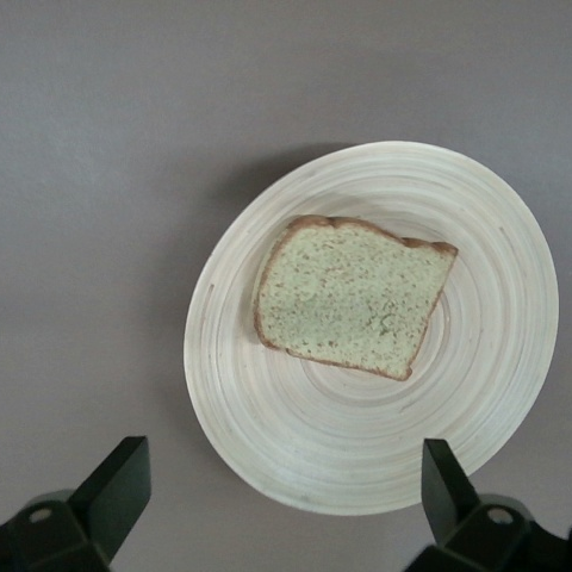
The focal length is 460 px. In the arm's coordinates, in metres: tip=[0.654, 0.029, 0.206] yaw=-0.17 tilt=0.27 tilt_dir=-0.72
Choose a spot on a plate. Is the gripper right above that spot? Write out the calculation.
Plate: at (325, 437)
Going straight down, the gripper lands at: (242, 321)
Offset right in the picture ~ 0.065 m
Offset up in the picture ~ -0.112 m
Picture right, in the arm's axes = (cos(yaw), sin(yaw)) = (cos(-0.17), sin(-0.17)) = (0.986, -0.169)
Picture up, in the arm's axes = (-sin(yaw), cos(yaw)) = (0.169, 0.986)
Move = offset right * picture right + offset up * picture up = 0.065 * (0.986, -0.169) + (-0.112) * (0.169, 0.986) = (0.045, -0.121) m
Goal = tip + move = (0.654, 0.029) + (0.045, -0.121) = (0.699, -0.092) m
Length of the move = sqrt(0.045**2 + (-0.121)**2) = 0.129 m
Lined up (within 0.02 m)? 0.129 >= 0.02, so no
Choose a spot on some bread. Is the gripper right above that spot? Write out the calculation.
Bread: at (349, 291)
Going straight down, the gripper lands at: (242, 321)
Offset right in the picture ~ 0.079 m
Offset up in the picture ~ 0.021 m
Picture right, in the arm's axes = (cos(yaw), sin(yaw)) = (cos(-0.17), sin(-0.17)) = (0.986, -0.169)
Picture up, in the arm's axes = (-sin(yaw), cos(yaw)) = (0.169, 0.986)
Move = offset right * picture right + offset up * picture up = 0.079 * (0.986, -0.169) + 0.021 * (0.169, 0.986) = (0.081, 0.007) m
Goal = tip + move = (0.654, 0.029) + (0.081, 0.007) = (0.735, 0.036) m
Length of the move = sqrt(0.081**2 + 0.007**2) = 0.081 m
Lined up (within 0.02 m)? 0.081 >= 0.02, so no
